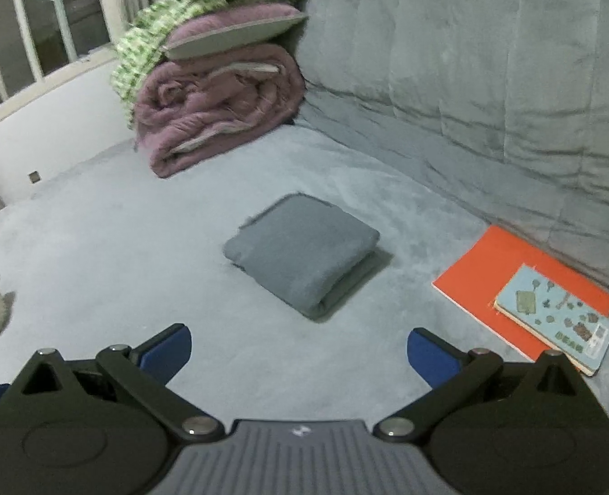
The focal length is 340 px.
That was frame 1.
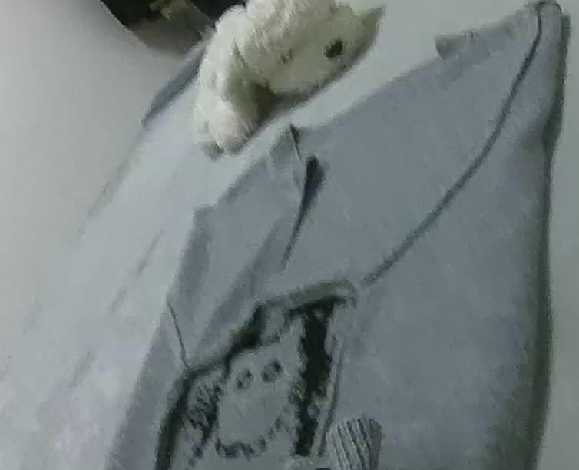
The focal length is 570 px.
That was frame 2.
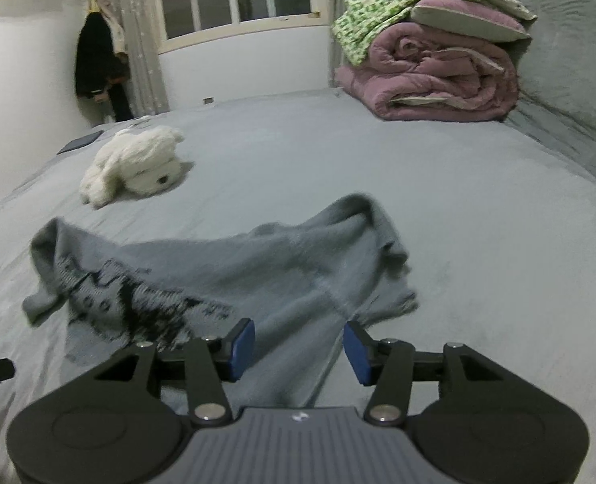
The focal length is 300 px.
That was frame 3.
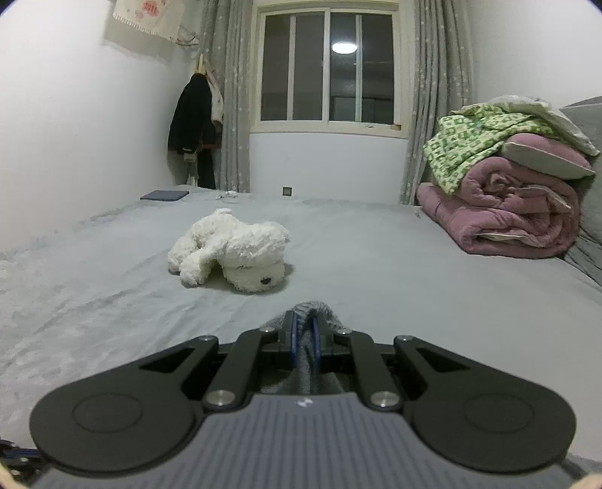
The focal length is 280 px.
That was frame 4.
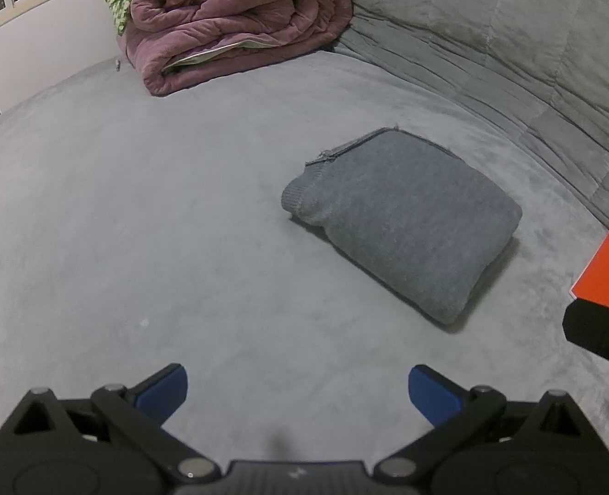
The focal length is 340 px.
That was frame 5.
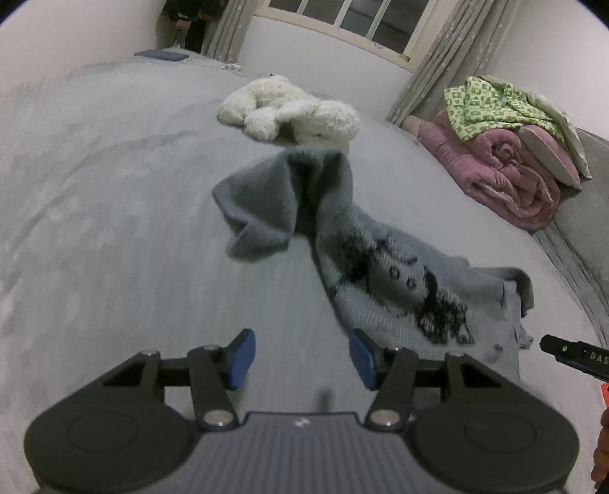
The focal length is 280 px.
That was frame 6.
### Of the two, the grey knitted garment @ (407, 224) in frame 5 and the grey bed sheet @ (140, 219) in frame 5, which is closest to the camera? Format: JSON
{"value": "grey knitted garment"}

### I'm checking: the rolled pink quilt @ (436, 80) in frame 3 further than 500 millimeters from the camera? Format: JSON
{"value": true}

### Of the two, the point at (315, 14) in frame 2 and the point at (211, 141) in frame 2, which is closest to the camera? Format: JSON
{"value": "point at (315, 14) in frame 2"}

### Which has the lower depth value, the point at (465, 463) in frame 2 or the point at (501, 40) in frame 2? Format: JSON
{"value": "point at (465, 463) in frame 2"}

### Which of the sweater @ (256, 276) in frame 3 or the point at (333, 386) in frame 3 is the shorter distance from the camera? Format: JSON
{"value": "point at (333, 386) in frame 3"}

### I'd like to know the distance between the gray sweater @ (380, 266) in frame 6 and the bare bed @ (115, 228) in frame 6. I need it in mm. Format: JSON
{"value_mm": 241}

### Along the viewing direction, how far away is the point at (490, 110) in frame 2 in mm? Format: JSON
{"value_mm": 273}

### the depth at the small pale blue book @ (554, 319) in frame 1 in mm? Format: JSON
{"value_mm": 292}

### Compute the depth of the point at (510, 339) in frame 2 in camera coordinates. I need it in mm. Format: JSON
{"value_mm": 178}

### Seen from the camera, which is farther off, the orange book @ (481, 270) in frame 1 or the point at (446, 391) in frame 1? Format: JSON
{"value": "orange book @ (481, 270) in frame 1"}

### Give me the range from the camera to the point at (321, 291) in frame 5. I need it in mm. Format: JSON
{"value_mm": 295}

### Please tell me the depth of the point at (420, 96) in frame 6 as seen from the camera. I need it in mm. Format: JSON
{"value_mm": 1789}

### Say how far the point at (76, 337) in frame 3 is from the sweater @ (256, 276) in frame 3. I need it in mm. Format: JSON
{"value_mm": 200}

